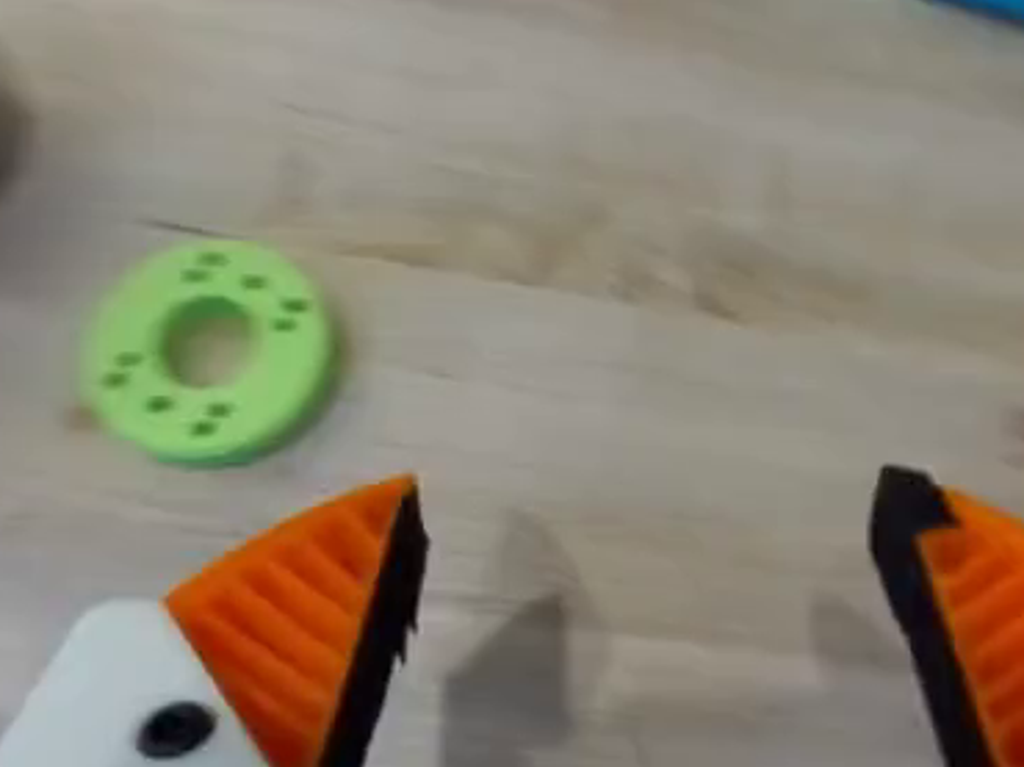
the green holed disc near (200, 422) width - 9cm.
